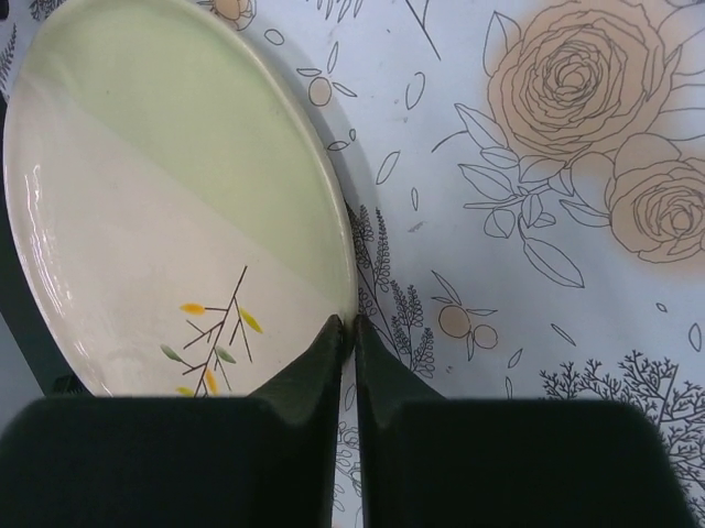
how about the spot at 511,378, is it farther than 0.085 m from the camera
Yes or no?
yes
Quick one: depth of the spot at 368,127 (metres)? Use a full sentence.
From the viewpoint of this photo, the spot at 368,127 is 0.140 m away.
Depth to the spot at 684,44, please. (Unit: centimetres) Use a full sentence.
In this image, the depth of the spot at 684,44 is roughly 9.9 cm.
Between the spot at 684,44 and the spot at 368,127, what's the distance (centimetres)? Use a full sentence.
Going straight from the spot at 684,44 to the spot at 368,127 covers 8.3 cm.
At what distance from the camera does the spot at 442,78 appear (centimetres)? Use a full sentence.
In camera coordinates, the spot at 442,78 has a depth of 12.6 cm.
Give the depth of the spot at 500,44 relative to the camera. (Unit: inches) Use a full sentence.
Seen from the camera, the spot at 500,44 lies at a depth of 4.6 in.
